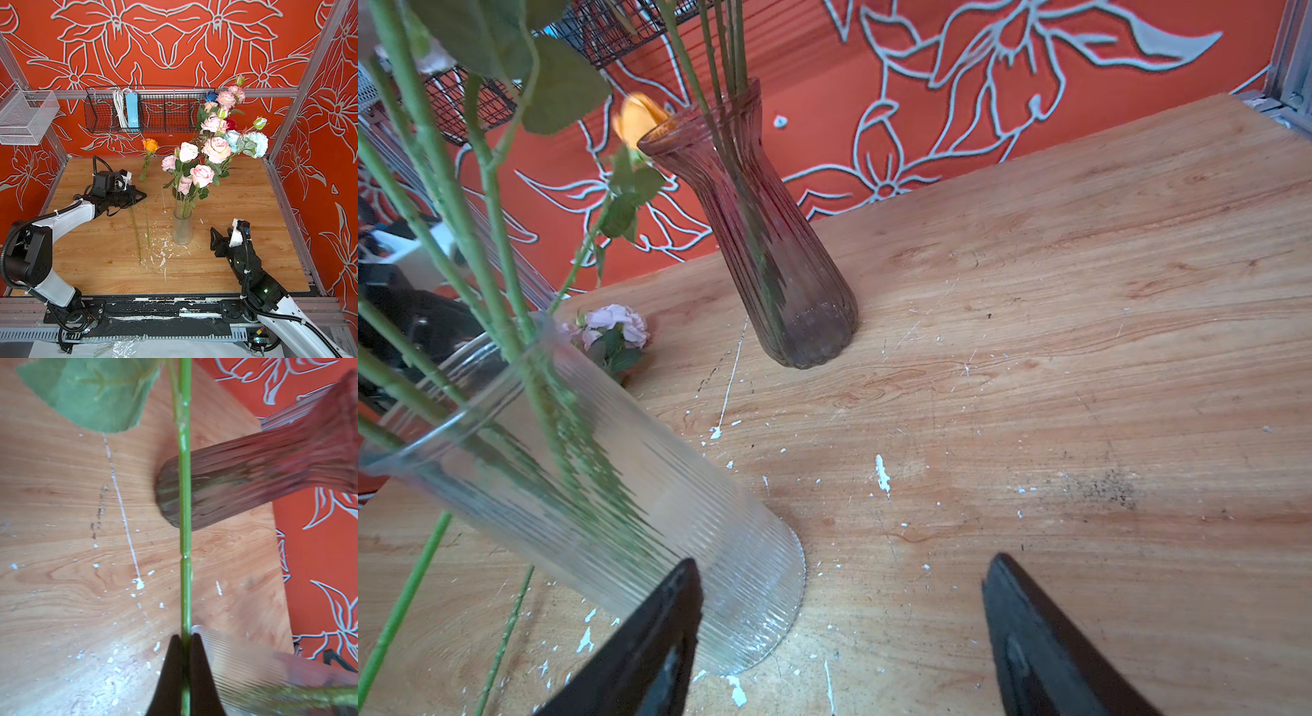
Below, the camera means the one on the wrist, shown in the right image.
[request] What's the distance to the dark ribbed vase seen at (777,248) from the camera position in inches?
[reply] It's about 13.0 inches away.
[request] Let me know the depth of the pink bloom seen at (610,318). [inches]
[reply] Close to 20.5 inches.
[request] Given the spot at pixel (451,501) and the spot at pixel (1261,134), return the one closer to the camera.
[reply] The spot at pixel (451,501).
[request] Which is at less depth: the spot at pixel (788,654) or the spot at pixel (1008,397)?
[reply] The spot at pixel (788,654) is the nearer one.
